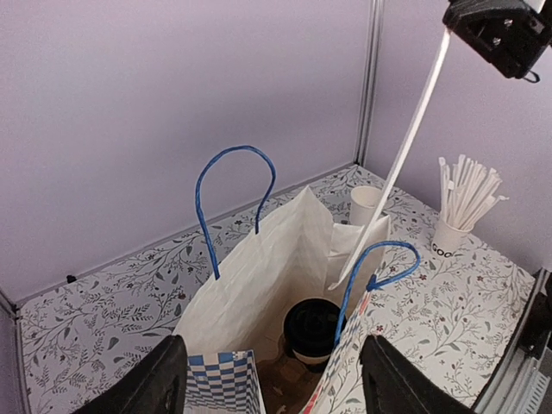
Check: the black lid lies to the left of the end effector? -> no
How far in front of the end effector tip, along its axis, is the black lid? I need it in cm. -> 21.2 centimeters
